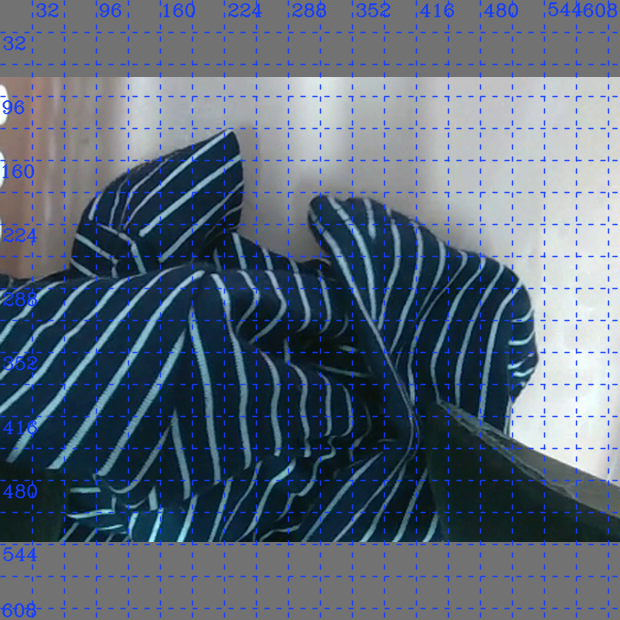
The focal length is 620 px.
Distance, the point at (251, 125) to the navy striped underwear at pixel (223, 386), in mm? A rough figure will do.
It's about 84 mm.
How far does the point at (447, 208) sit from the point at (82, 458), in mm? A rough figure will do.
Looks like 123 mm.
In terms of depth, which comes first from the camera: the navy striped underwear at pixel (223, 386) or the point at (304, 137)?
Closer: the navy striped underwear at pixel (223, 386)
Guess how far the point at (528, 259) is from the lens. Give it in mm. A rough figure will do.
The point at (528, 259) sits about 188 mm away.
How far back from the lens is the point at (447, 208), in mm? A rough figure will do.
Roughly 181 mm.
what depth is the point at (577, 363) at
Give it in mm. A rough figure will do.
The depth is 196 mm.
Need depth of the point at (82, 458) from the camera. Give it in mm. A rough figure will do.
103 mm from the camera.
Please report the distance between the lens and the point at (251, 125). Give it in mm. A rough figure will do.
The camera is 169 mm from the point at (251, 125).
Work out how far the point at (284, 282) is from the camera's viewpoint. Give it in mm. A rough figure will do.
Depth: 140 mm.
